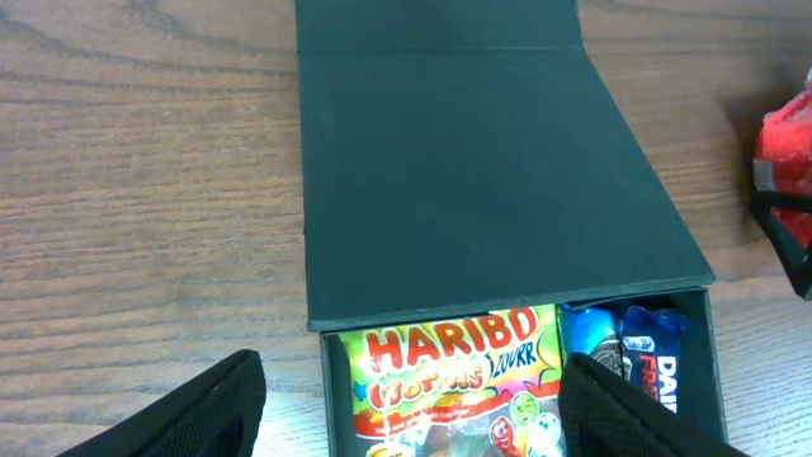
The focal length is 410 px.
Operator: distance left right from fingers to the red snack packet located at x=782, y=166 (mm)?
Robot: right: 254
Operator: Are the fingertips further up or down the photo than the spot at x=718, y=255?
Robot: down
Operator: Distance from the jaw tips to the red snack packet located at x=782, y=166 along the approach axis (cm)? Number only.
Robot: 19.8
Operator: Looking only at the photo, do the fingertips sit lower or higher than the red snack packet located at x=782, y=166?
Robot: lower
